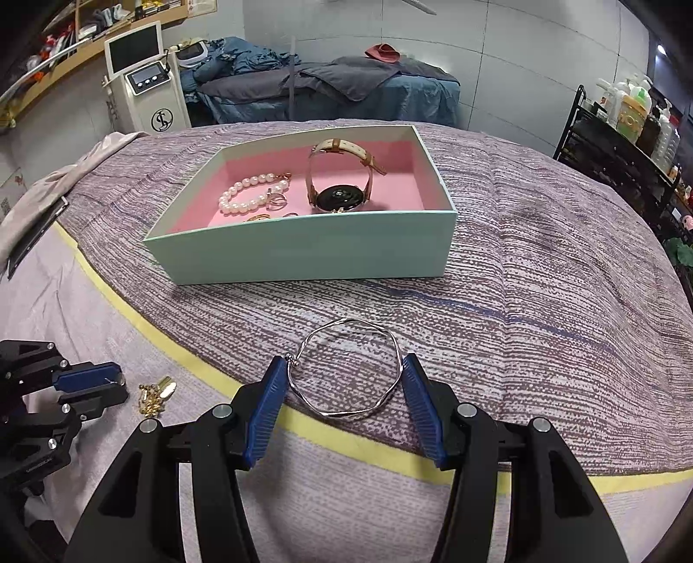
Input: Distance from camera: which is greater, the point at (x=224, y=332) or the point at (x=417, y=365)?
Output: the point at (x=224, y=332)
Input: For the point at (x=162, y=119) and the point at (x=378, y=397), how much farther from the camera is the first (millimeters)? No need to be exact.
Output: roughly 826 millimetres
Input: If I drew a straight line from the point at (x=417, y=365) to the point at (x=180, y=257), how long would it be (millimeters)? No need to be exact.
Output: roughly 158 millimetres
